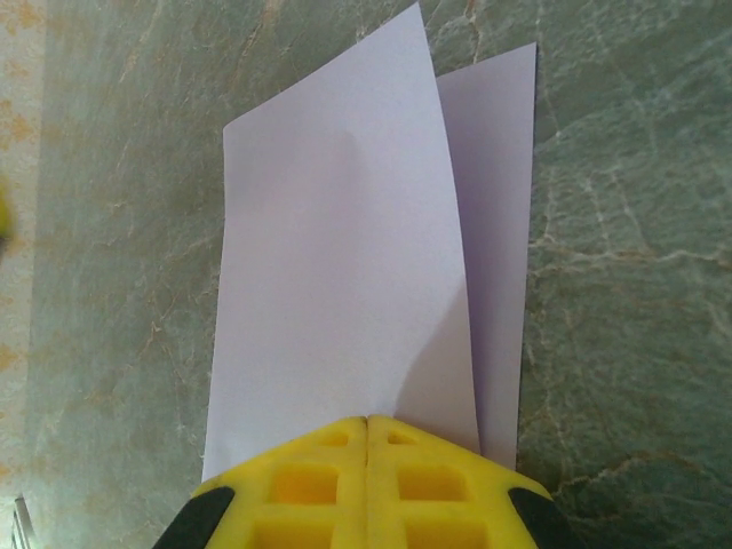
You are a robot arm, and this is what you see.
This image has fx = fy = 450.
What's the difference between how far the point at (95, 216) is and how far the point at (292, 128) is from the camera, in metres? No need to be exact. Something like 0.18 meters.
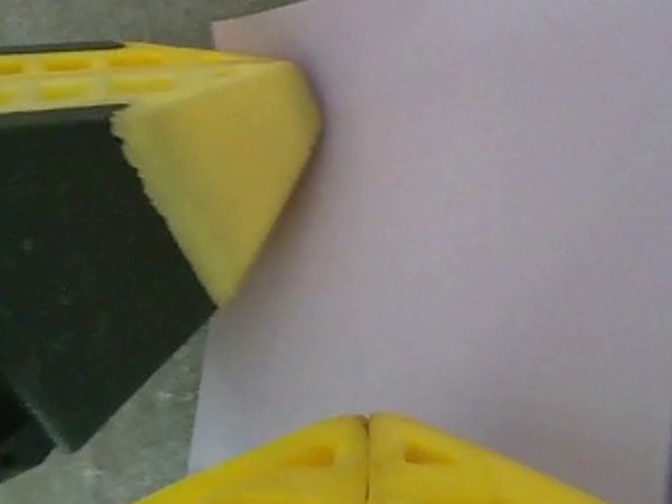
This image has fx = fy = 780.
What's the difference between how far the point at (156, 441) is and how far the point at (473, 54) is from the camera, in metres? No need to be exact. Something like 0.06 meters.
